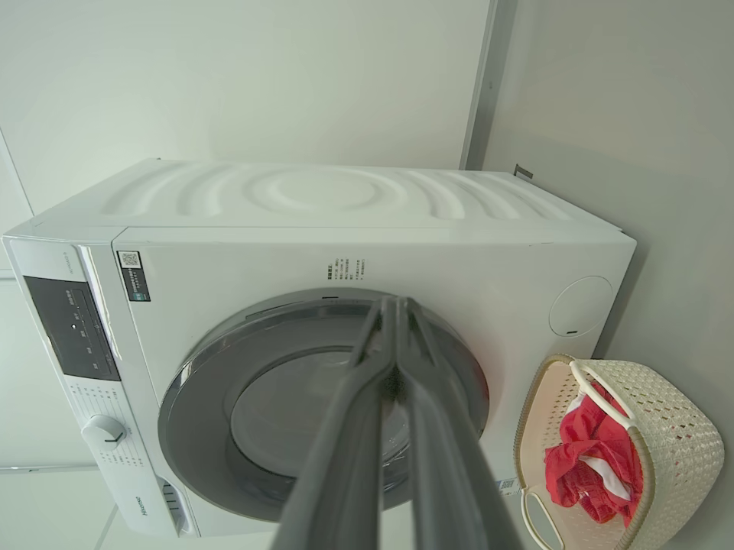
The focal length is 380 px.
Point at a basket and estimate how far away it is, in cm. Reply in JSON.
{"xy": [673, 432], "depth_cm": 39.9}
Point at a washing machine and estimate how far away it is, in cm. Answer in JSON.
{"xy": [207, 272], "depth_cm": 41.3}
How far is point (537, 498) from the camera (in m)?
0.60
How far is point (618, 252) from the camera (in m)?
0.48
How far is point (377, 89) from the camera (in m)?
0.87
